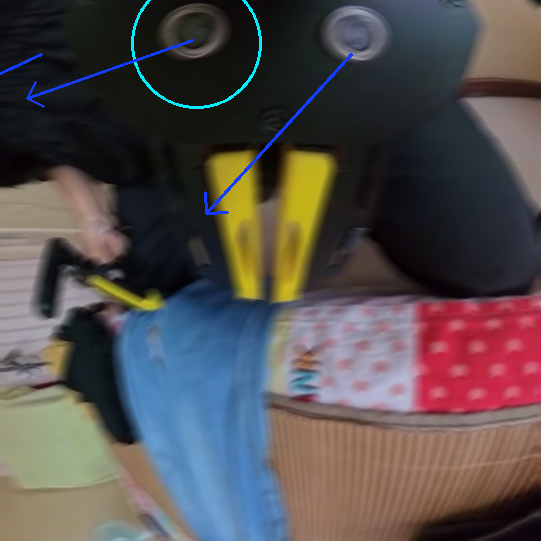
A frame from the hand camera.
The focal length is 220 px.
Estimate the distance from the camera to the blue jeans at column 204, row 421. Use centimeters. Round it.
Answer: About 26 cm.
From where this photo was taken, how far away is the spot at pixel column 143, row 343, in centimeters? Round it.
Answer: About 39 cm.
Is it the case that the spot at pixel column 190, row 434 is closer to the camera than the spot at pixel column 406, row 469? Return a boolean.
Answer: False
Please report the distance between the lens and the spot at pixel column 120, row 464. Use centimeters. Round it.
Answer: About 74 cm.
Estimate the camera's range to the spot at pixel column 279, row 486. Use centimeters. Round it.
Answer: About 20 cm.
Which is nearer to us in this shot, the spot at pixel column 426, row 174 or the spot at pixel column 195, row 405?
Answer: The spot at pixel column 426, row 174.
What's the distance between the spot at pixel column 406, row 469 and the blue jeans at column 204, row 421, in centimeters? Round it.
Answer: About 26 cm.
